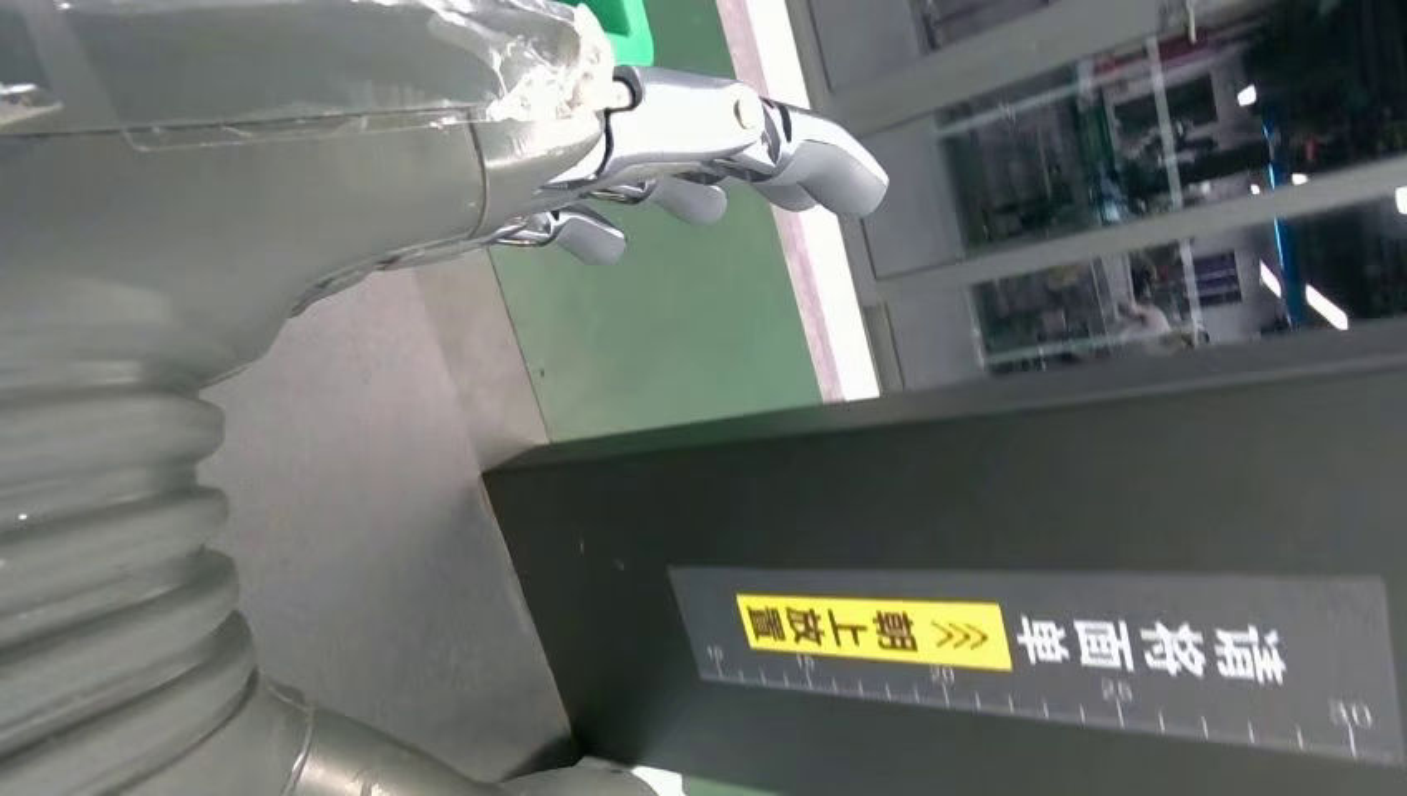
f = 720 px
Measure the yellow label at x=939, y=634 for me, longest side.
9.2 centimeters

Give me the depth of the yellow label at x=939, y=634.
22.3 centimeters

